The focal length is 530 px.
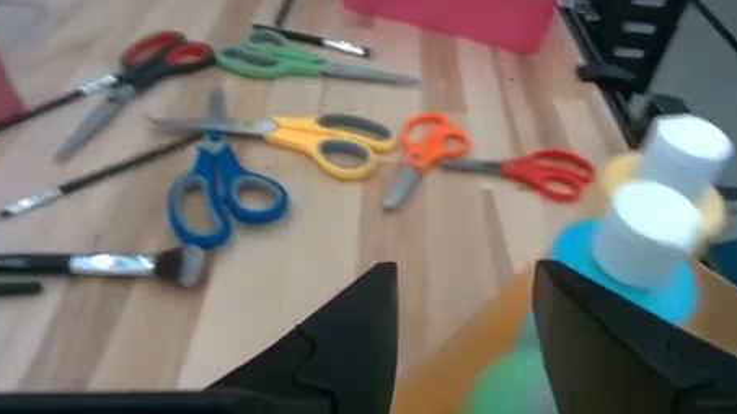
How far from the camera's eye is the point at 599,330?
73 mm

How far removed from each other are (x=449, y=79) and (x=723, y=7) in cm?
327.4

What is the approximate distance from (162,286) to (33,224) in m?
0.11

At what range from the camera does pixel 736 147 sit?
188.5cm

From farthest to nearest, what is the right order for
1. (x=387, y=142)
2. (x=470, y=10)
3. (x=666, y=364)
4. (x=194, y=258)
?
(x=470, y=10) → (x=387, y=142) → (x=194, y=258) → (x=666, y=364)

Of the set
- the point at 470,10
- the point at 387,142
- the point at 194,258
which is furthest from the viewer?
the point at 470,10

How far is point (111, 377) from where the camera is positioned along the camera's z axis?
30.7 centimetres

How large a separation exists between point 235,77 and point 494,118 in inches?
9.68

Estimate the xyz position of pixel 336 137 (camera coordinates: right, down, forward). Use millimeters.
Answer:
(-24, -56, 431)

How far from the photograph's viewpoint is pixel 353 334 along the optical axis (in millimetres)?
73

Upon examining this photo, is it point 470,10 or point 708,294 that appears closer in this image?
point 708,294

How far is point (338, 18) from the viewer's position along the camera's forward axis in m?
0.60

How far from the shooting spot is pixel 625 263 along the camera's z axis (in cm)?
15.5

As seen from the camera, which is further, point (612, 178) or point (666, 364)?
point (612, 178)

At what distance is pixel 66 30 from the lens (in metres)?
0.56

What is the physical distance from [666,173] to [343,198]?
0.26 metres

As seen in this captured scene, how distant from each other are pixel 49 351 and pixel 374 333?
1.003 ft

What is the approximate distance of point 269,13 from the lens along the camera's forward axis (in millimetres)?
604

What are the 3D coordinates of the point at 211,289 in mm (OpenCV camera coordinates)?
(-98, 52, 349)

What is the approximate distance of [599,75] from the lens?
0.52 m

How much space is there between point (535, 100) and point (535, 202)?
140 mm

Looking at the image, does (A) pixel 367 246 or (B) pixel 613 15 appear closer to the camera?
(A) pixel 367 246

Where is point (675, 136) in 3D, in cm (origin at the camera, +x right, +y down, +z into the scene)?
(11.1, -2.6, 17.9)
